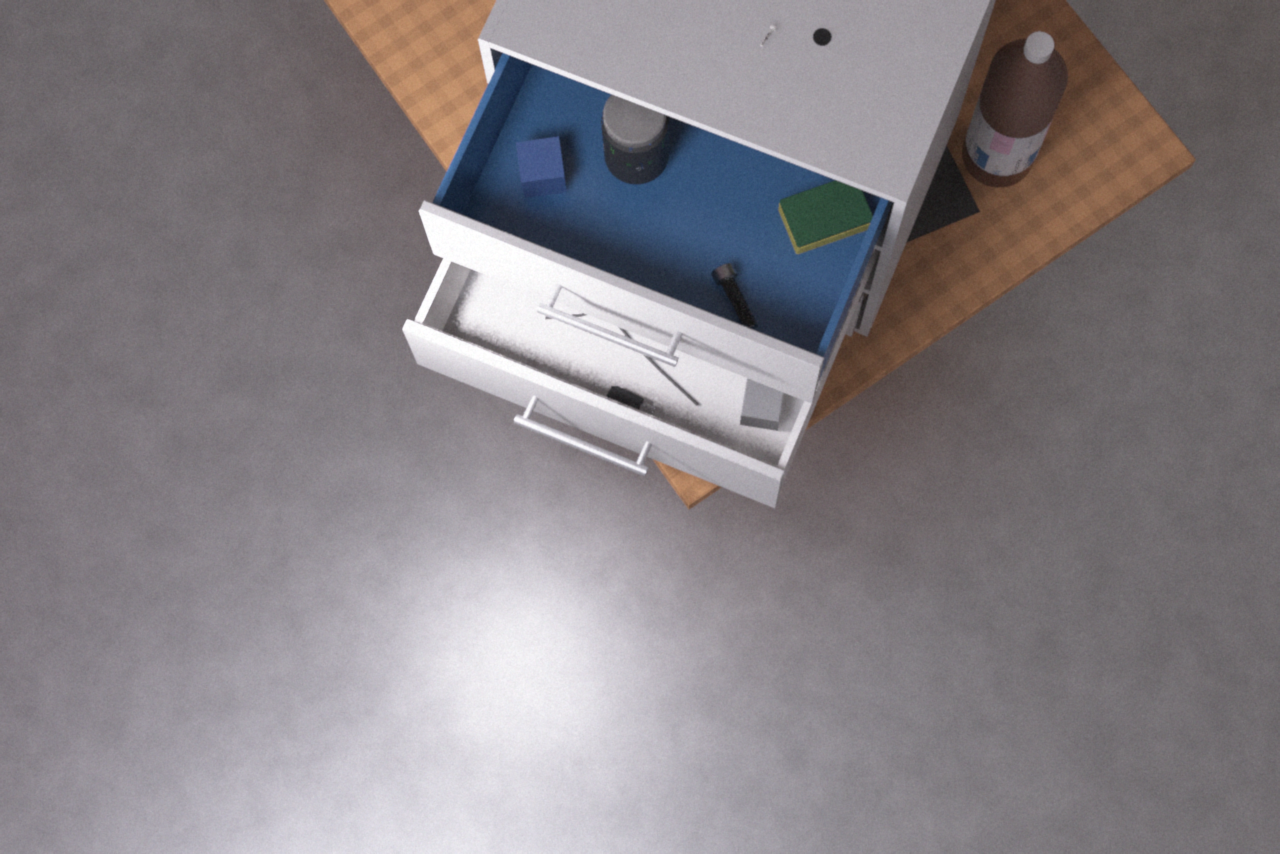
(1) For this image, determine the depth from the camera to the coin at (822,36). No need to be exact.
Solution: 7 ft
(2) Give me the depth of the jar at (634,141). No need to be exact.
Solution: 7 ft
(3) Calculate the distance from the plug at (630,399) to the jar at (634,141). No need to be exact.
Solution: 1 ft
